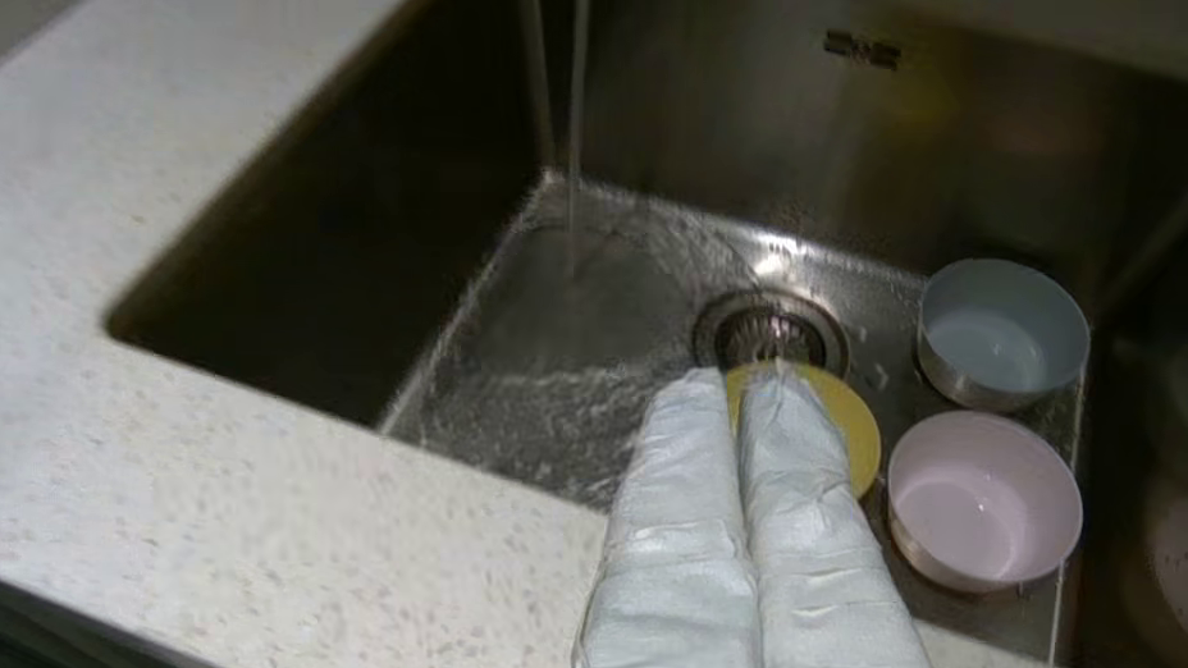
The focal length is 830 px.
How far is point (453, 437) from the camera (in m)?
0.570
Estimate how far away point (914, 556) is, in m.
0.510
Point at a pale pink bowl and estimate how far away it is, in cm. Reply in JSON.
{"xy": [983, 488], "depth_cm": 54.1}
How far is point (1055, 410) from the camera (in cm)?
57.9
